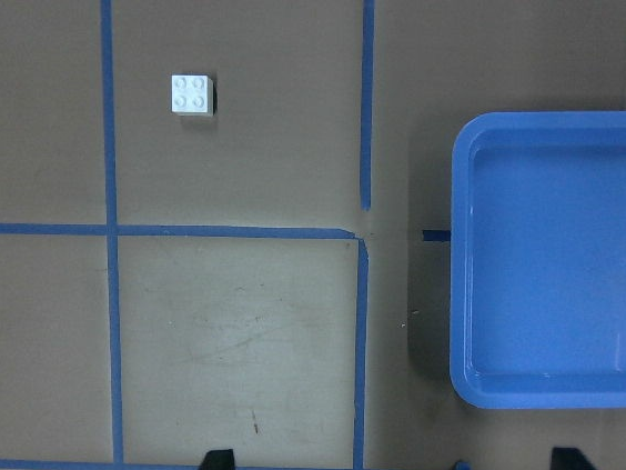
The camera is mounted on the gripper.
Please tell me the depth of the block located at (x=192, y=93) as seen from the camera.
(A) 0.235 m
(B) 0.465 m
(B) 0.465 m
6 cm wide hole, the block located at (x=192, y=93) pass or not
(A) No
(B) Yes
(B) Yes
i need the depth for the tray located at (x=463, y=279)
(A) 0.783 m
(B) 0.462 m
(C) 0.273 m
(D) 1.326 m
(B) 0.462 m
